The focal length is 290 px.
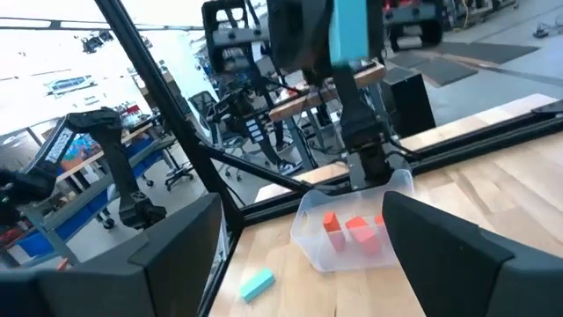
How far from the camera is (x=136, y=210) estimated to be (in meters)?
0.715

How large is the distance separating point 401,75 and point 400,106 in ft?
1.033

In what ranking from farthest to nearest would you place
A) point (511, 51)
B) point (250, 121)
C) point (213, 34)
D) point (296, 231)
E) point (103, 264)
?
point (511, 51) → point (250, 121) → point (296, 231) → point (213, 34) → point (103, 264)

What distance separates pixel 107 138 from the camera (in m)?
0.721

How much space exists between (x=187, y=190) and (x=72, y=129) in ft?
10.872

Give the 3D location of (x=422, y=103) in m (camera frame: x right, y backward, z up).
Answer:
(1.156, -2.289, 0.428)

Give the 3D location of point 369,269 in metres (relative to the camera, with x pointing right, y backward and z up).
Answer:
(0.135, -0.429, -0.171)

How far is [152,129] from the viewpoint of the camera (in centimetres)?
426.4

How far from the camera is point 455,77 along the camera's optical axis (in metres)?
3.346

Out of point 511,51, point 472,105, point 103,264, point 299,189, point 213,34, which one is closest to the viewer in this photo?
point 103,264

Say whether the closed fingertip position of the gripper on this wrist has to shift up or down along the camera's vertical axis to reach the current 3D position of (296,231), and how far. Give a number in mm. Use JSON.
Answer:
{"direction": "down", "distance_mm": 109}

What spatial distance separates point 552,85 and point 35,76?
6.056m

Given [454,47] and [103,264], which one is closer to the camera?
[103,264]

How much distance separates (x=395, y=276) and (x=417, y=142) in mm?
396

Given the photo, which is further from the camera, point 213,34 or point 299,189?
point 299,189

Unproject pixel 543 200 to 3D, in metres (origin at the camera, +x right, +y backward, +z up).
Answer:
(0.377, -0.402, -0.063)

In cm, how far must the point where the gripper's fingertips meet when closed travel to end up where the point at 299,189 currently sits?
53.8

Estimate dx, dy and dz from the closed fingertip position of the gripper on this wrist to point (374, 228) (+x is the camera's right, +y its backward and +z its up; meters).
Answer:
(0.121, -0.285, -0.082)

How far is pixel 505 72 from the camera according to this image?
2924 mm

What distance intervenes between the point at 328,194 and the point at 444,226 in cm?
54.2

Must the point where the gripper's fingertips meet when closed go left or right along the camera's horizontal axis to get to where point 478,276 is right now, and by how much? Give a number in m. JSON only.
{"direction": "right", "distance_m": 0.034}

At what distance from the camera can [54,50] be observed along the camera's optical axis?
4211 millimetres

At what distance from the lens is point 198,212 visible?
85mm

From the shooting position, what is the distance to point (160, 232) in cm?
7.2

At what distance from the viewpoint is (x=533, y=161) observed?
0.476 m

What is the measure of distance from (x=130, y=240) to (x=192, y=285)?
0.023m

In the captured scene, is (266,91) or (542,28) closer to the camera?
(266,91)
